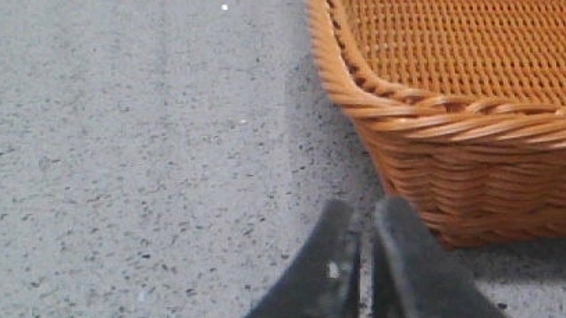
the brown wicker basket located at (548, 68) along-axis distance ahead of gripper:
25.2 cm
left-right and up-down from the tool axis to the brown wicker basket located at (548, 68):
10.3 cm to the right; 4.9 cm down
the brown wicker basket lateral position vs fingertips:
10.3 cm to the right
